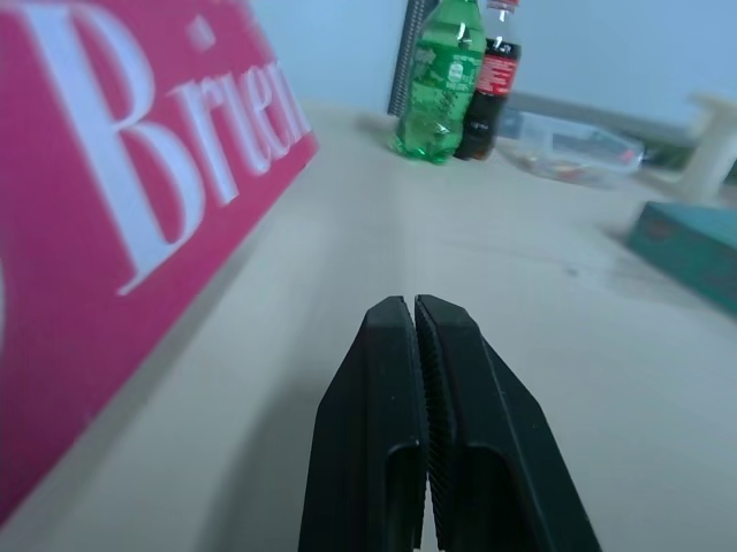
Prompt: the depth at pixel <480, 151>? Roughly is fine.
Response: 45 centimeters

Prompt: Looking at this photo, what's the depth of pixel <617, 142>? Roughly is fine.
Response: 48 centimeters

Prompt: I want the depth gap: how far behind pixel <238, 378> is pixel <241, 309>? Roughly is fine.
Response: 3 centimeters

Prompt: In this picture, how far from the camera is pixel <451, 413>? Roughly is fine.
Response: 6 centimeters

